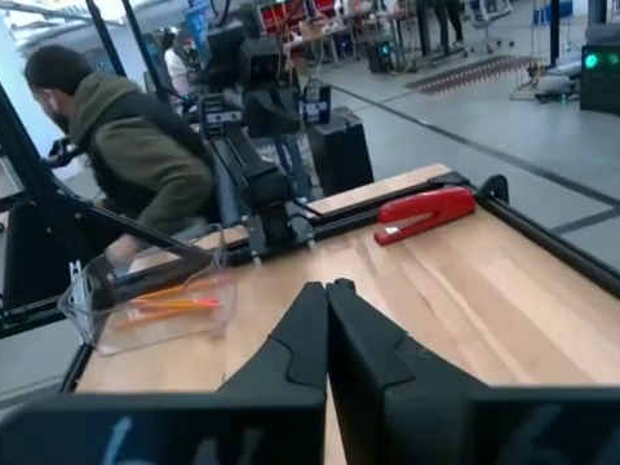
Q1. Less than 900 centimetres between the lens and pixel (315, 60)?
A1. Yes.

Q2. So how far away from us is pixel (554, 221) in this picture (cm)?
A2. 224 centimetres from the camera.

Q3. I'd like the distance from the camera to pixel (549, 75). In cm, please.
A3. 408 centimetres.

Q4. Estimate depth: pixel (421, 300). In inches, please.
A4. The depth is 23 inches.

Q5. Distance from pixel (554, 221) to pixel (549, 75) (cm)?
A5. About 256 centimetres, straight-line.

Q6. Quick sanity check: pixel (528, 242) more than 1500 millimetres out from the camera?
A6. No.

